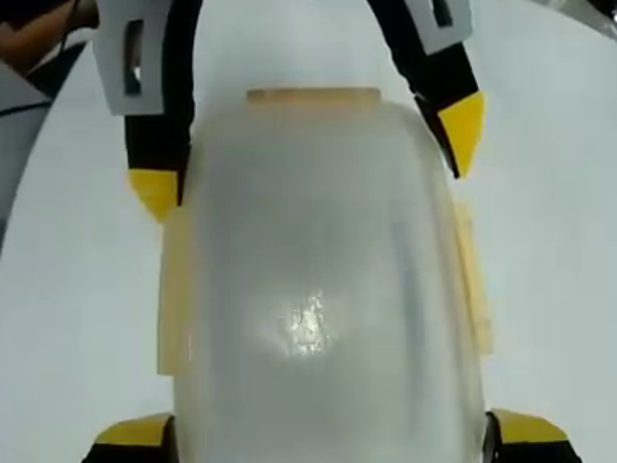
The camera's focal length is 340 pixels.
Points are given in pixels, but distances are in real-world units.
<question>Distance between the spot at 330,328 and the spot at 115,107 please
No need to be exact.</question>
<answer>roughly 12 cm</answer>
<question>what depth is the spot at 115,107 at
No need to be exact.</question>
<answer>Maybe 11 cm.</answer>
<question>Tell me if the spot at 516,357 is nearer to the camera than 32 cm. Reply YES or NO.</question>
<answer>YES.</answer>
